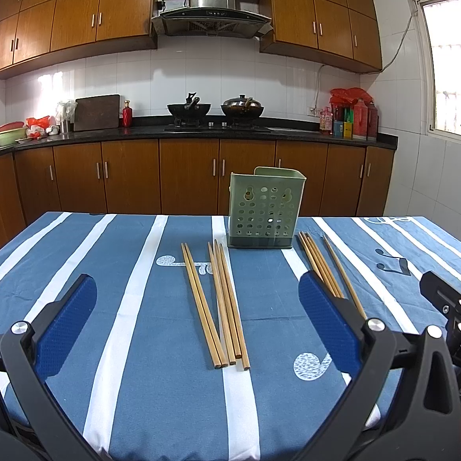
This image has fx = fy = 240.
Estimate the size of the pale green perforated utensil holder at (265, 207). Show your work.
Actual span ≈ 15.6 cm
Edges: (264, 248), (268, 167)
Span in pixels = √((268 − 264)² + (248 − 167)²) = 81 px
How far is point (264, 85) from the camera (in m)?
1.886
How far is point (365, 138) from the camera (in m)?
1.693
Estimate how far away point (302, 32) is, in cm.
140.1
